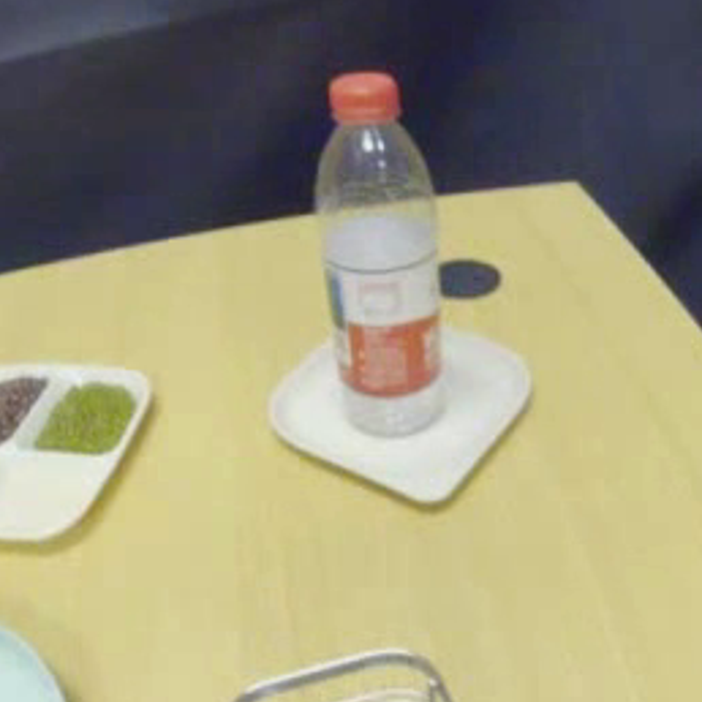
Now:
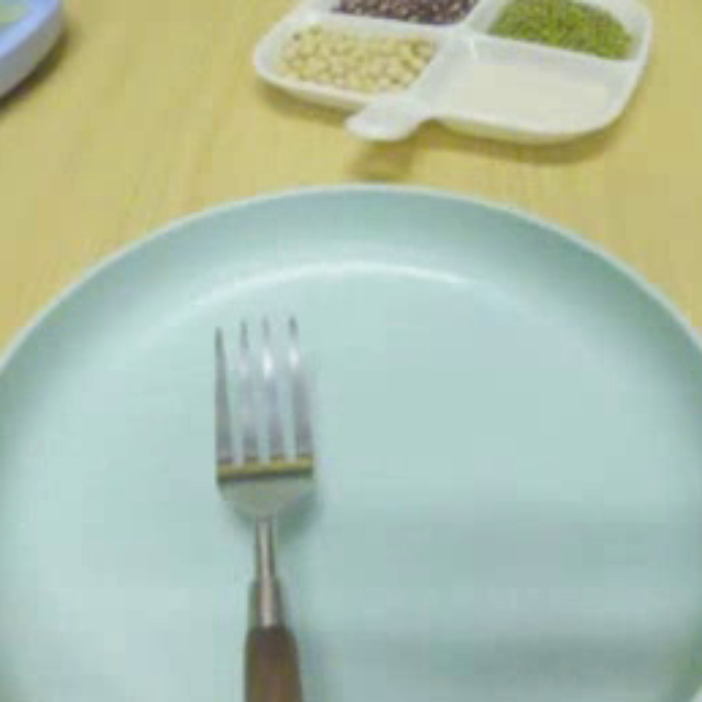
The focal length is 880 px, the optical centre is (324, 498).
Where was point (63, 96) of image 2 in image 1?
out of view
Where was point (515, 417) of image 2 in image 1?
out of view
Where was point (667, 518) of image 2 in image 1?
out of view
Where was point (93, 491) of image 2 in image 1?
out of view
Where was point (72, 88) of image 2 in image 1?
out of view
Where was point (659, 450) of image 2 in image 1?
out of view
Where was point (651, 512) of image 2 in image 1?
out of view
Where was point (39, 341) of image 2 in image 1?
out of view
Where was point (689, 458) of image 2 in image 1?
out of view
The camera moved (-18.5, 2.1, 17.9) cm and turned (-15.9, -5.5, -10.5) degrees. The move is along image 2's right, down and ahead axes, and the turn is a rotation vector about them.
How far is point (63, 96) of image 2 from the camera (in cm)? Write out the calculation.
Same point in image 1: out of view, so can't triangulate
Depth ~ 35.8 cm
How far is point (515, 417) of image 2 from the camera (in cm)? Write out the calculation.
Same point in image 1: out of view, so can't triangulate
Depth ~ 23.0 cm
